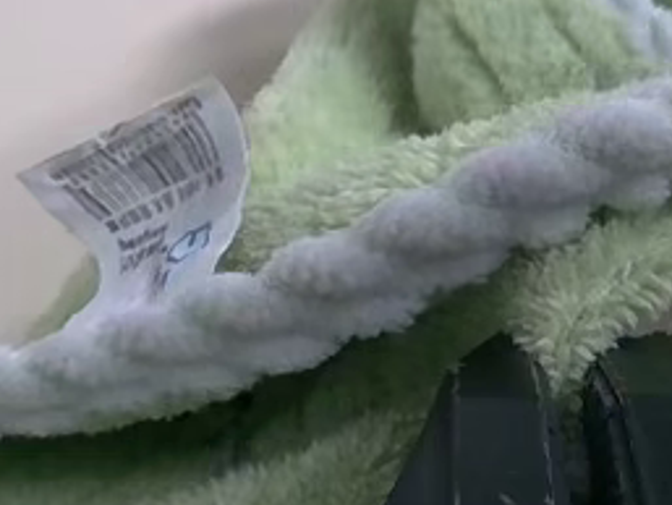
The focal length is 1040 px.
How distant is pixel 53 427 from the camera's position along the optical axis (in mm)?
104

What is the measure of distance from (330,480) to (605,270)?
0.108 feet

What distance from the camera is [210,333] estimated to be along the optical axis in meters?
0.096

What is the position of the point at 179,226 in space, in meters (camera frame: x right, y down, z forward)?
(-0.018, -0.003, 0.124)

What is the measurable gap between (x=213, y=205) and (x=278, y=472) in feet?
0.114

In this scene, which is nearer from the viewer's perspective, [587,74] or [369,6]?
[587,74]

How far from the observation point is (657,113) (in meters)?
0.087

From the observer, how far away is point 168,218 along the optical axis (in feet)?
0.413

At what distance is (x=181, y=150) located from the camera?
5.11 inches

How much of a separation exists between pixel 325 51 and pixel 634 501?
10.9 centimetres

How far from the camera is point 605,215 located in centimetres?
9.2

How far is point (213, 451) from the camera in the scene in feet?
0.356

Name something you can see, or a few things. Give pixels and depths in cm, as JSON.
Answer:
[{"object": "small white tag", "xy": [147, 179], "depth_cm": 13.0}]

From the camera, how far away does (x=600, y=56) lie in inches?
5.29

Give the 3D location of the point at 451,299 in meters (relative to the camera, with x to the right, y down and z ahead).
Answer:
(0.011, 0.004, 0.093)
